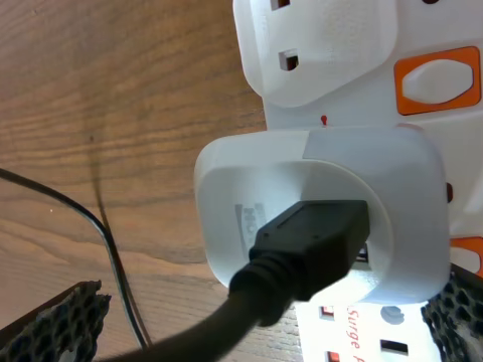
Looking through the gripper camera, what's the vertical distance between the gripper's aim line and the white adapter near (x=268, y=170)? Up by 39 mm.
How much do the fingers need to go left or right to get in line with the white adapter near (x=268, y=170)? Right by 5 mm.
the depth at the white adapter near (x=268, y=170)? 83 mm.
